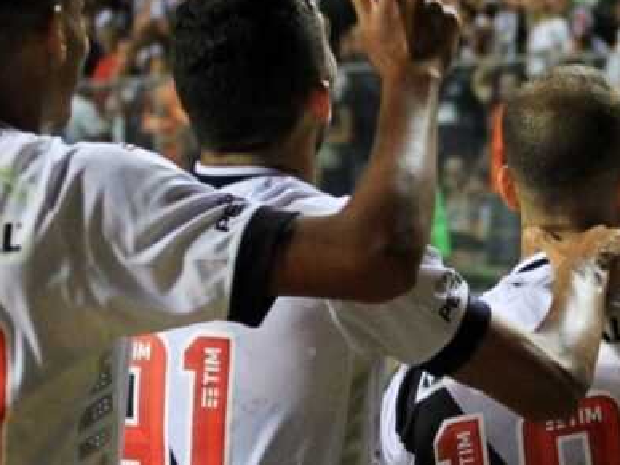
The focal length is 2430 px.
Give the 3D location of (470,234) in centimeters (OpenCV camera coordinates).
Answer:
(99, 1, 1498)

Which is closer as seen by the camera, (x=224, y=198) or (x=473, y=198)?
(x=224, y=198)

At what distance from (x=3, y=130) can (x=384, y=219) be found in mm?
614

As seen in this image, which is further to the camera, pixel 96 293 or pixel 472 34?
pixel 472 34

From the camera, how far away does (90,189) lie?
10.9ft

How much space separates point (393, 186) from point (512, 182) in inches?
44.9

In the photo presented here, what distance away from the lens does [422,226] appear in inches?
127

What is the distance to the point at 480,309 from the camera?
11.6ft

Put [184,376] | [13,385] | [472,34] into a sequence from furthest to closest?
[472,34] > [184,376] > [13,385]

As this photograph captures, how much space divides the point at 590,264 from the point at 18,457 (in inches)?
44.1

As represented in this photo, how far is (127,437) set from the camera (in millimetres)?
3986

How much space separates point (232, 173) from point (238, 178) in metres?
0.02

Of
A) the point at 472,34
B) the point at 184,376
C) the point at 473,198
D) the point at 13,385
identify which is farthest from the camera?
the point at 472,34

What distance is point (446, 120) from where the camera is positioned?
50.9 feet

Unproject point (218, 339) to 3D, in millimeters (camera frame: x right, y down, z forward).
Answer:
(-148, 172, 3929)

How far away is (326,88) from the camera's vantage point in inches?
159

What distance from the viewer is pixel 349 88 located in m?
16.0

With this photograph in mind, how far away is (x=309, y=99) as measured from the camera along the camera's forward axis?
158 inches

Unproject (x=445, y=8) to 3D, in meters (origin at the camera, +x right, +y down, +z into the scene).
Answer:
(0.19, -0.32, 3.47)

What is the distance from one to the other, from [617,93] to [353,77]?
1177cm

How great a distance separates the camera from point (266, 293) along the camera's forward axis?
10.7 ft

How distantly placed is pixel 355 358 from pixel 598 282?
422 millimetres
